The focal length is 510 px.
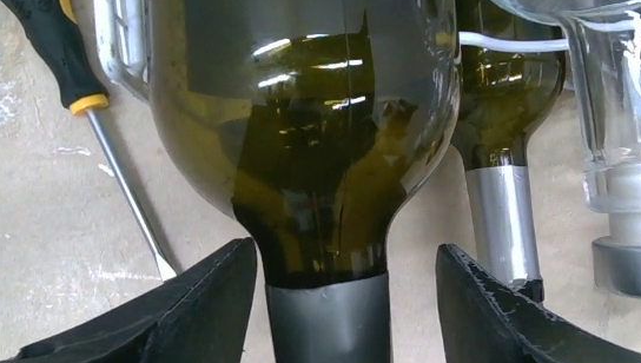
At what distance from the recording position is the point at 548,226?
281 millimetres

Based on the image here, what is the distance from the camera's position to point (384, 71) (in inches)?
3.90

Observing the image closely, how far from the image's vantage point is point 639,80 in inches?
4.63

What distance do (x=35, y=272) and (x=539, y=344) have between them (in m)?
0.254

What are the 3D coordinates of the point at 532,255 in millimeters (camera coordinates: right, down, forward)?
(96, 33, 222)

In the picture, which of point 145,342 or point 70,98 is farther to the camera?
point 70,98

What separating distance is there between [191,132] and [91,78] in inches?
6.73

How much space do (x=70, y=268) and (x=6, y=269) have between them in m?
0.029

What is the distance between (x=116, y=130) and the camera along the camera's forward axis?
0.267 m

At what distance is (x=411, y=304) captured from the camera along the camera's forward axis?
10.76 inches

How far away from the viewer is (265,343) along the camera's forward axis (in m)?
0.268

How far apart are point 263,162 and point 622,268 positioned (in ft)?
0.301

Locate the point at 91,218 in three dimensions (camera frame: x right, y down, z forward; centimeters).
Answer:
(-11.3, 1.8, 26.4)

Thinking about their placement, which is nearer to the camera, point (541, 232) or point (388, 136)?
point (388, 136)

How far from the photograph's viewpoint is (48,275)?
0.857 feet

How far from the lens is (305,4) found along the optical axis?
0.094 meters

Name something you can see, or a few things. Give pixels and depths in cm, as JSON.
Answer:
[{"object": "wine rack", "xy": [106, 13], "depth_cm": 12.4}, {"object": "wine bottle", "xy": [301, 119], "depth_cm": 9.8}]

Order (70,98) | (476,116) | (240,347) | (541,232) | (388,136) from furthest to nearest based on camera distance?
(541,232), (70,98), (476,116), (240,347), (388,136)
